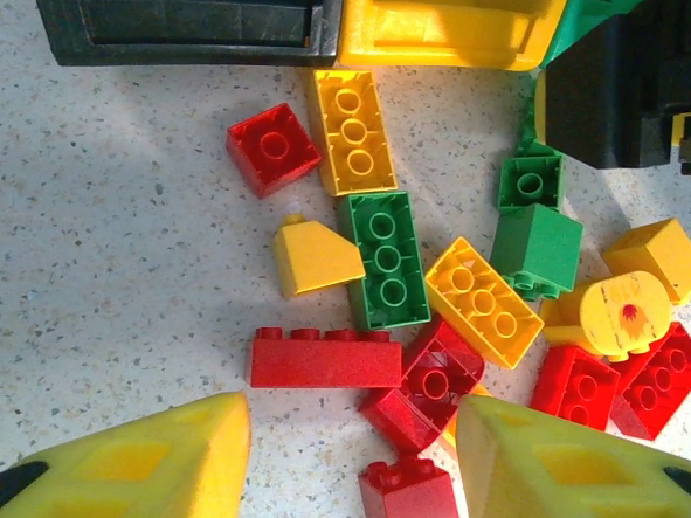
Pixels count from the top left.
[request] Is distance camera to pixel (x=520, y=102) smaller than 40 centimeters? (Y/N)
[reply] Y
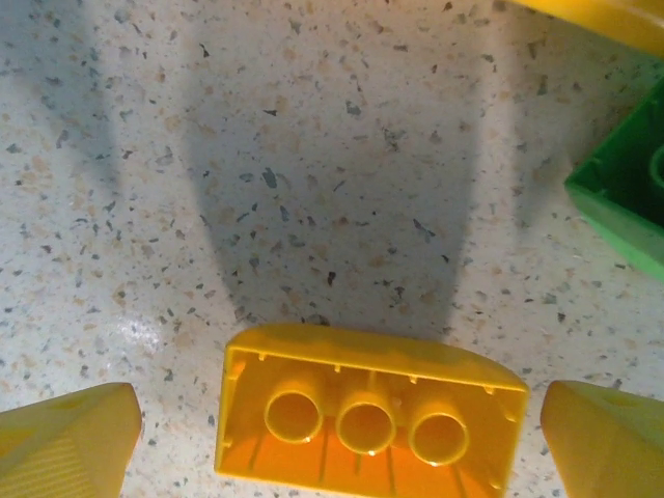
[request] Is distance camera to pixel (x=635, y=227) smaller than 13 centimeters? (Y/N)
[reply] Y
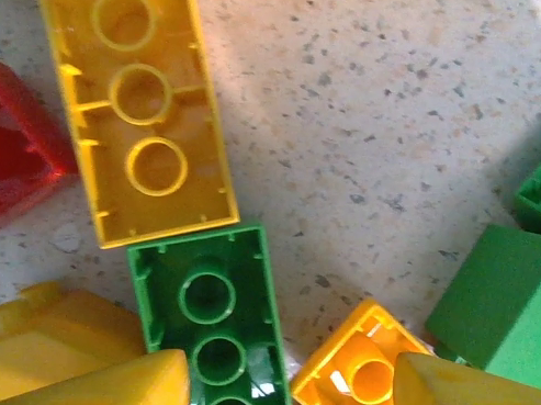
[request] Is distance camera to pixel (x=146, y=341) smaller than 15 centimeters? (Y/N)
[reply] Y
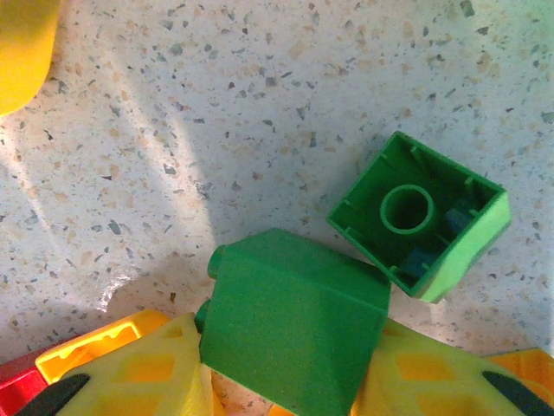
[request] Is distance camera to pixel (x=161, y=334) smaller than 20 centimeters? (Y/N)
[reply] Y
